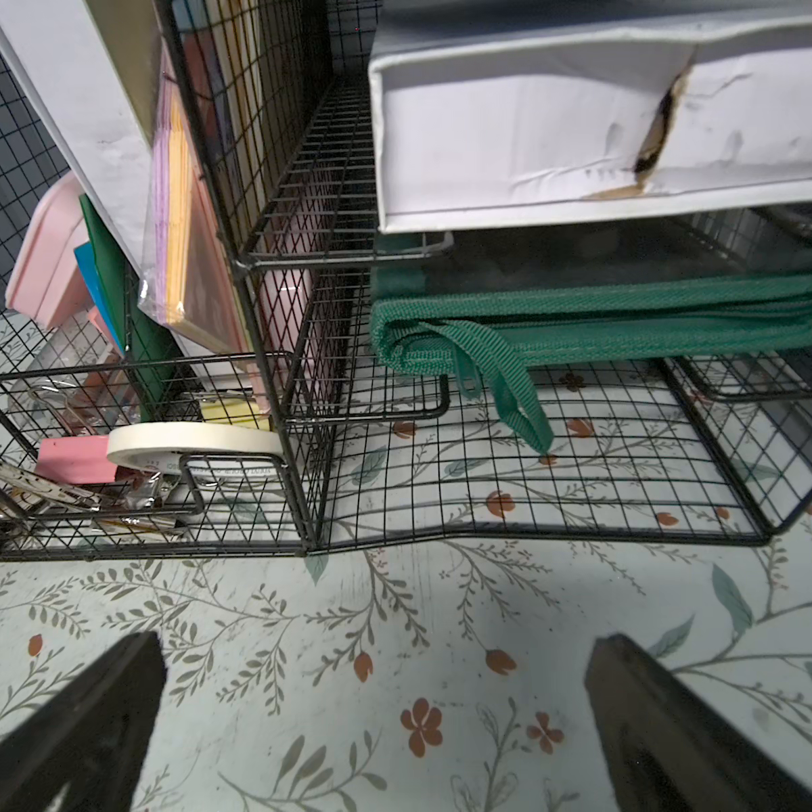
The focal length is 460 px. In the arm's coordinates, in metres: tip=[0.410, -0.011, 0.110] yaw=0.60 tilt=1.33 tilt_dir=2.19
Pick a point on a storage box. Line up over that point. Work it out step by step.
Storage box: at (550, 111)
Where the gripper would land: (405, 789)
Offset right in the image ≈ 0.052 m
Offset up in the image ≈ 0.103 m
Image right, in the arm's axes = (cos(yaw), sin(yaw)) = (cos(0.60), sin(0.60)) = (0.825, 0.565)
Image up, in the arm's axes = (-sin(yaw), cos(yaw)) = (-0.565, 0.825)
Move = offset right × image right + offset up × image up = 0.052 × (0.825, 0.565) + 0.103 × (-0.565, 0.825) = (-0.015, 0.114) m
Goal = tip + move = (0.410, -0.011) + (-0.015, 0.114) = (0.395, 0.103) m
Distance to move = √((-0.015)² + 0.114²) = 0.115 m
Lined up to begin with (within 0.02 m)? 0.115 ≥ 0.02, so no
